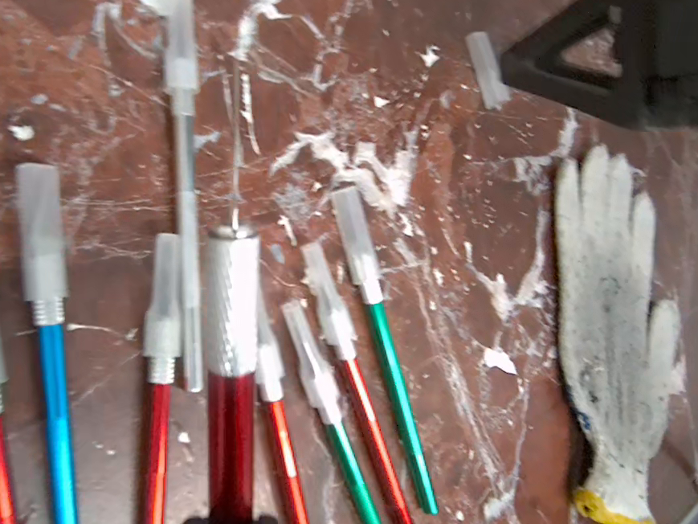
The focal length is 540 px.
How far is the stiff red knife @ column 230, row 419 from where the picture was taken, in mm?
82 mm
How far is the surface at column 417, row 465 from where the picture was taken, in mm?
259 mm
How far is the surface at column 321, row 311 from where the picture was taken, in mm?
229 mm
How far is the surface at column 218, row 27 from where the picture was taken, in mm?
214 mm
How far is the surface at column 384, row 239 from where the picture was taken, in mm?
268 mm
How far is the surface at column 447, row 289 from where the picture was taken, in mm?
296 mm
